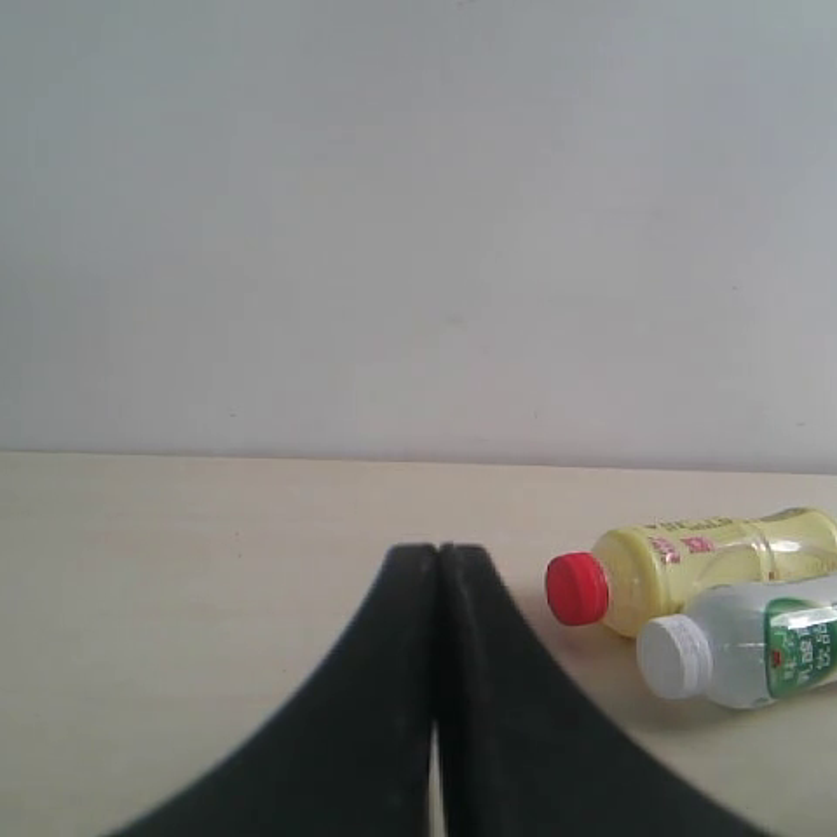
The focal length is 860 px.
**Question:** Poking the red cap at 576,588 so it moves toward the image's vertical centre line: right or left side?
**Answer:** right

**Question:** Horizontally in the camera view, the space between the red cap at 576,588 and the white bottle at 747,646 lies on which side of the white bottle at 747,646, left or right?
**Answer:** left

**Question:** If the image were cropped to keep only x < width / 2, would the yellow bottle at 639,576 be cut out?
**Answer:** yes

